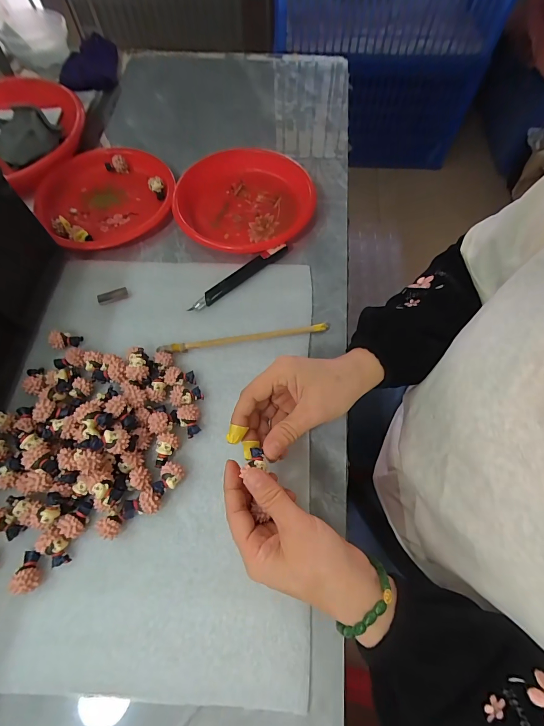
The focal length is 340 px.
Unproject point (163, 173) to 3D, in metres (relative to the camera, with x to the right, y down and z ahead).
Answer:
(-0.153, -0.266, 0.477)

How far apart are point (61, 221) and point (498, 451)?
1.718 ft

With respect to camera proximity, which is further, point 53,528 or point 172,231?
point 172,231

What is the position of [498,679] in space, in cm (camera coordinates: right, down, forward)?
(13.2, 18.4, 19.7)

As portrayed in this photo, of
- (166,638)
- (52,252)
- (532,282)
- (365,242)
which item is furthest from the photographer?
(365,242)

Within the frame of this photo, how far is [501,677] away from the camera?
0.198 metres

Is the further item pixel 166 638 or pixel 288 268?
pixel 288 268

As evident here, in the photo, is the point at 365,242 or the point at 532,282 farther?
the point at 365,242

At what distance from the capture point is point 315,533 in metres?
0.226

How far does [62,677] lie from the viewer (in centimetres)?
25.2

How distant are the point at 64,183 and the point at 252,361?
0.379 metres

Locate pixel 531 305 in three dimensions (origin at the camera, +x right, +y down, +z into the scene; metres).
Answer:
(0.168, -0.037, 0.219)

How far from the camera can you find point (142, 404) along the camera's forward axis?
0.318 m

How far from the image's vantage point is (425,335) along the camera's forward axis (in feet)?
0.975

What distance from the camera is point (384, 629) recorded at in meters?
0.206

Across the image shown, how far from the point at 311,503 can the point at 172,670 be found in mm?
159

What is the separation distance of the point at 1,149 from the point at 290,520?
0.616 meters

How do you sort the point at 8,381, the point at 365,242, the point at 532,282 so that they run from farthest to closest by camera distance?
the point at 365,242 > the point at 8,381 > the point at 532,282

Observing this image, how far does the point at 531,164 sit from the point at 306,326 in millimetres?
1680

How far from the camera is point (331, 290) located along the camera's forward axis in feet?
1.308

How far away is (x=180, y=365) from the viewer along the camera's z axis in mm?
358

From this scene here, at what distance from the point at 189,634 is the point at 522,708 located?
21.8 cm

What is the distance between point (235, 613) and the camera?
0.268 metres
